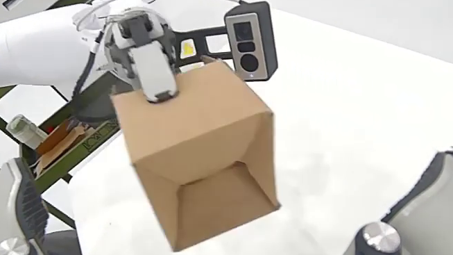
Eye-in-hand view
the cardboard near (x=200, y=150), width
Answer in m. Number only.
0.078

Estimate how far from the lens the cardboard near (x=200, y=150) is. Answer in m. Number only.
0.185

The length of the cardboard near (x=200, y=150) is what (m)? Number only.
0.110

